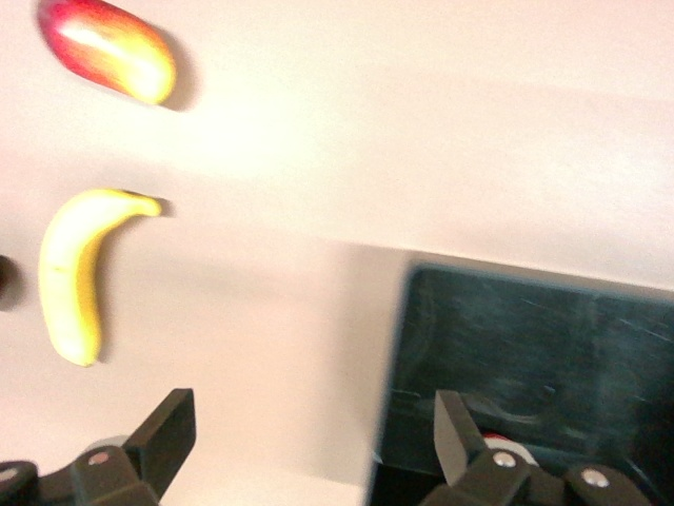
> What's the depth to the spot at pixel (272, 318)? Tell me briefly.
40.1cm, roughly.
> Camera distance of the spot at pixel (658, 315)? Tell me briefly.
It's about 35.1cm away.
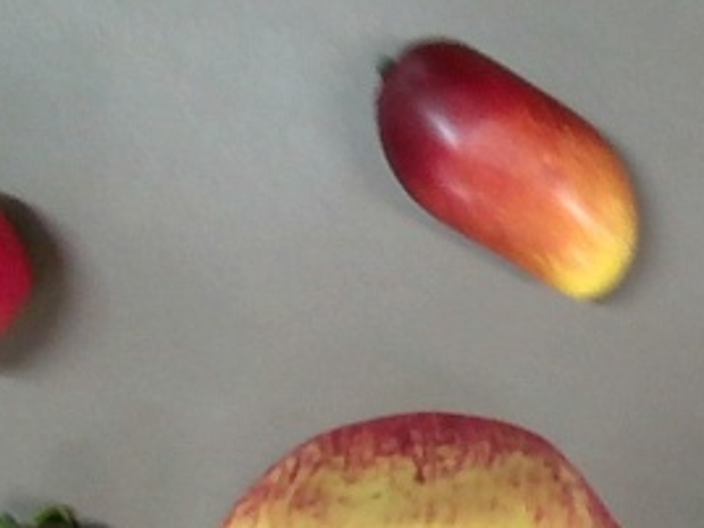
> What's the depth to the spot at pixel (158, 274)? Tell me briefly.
47.2cm, roughly.
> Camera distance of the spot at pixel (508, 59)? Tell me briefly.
It's about 43.5cm away.
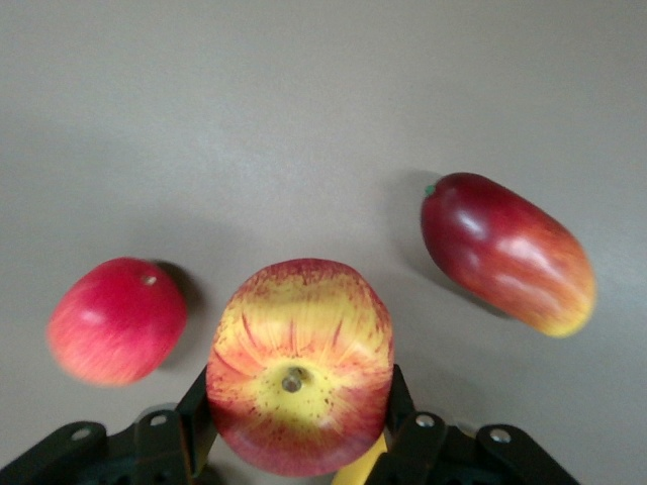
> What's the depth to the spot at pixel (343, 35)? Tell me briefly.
26.7cm, roughly.
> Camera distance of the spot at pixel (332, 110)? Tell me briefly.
It's about 27.1cm away.
